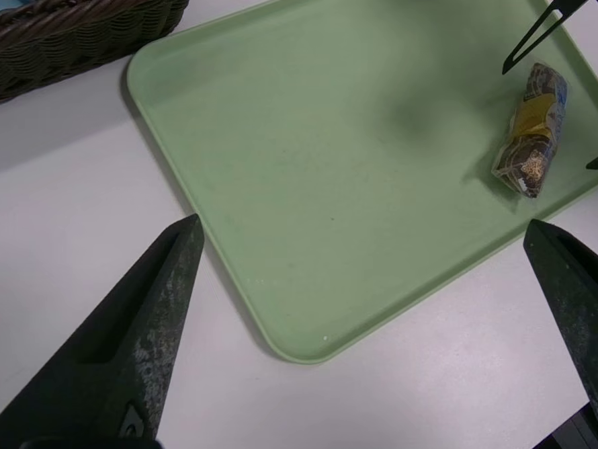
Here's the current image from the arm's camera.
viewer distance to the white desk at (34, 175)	30.2cm
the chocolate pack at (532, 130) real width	4.2cm
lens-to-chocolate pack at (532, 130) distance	34.6cm
